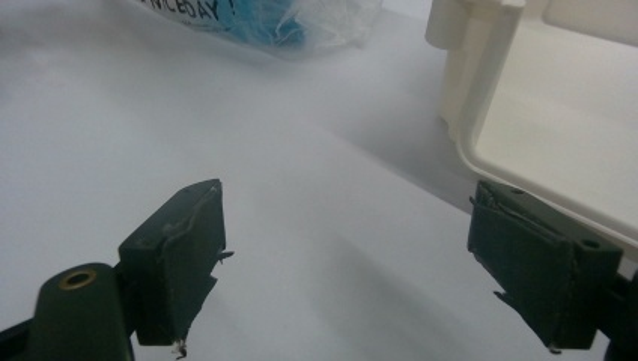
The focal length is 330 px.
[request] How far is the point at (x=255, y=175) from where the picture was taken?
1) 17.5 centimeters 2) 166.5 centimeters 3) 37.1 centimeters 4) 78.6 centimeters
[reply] 1
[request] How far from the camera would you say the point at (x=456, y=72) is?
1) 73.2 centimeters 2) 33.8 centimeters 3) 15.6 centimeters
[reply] 3
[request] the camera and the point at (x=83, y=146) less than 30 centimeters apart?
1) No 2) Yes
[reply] 2
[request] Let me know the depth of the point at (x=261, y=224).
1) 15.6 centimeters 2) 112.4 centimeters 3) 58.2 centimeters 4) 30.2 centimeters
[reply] 1
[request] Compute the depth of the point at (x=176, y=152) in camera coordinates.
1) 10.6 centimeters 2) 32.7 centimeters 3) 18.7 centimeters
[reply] 3
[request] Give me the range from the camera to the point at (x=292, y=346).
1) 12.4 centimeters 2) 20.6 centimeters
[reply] 1
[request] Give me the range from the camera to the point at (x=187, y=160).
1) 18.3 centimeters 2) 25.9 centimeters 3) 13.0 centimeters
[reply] 1
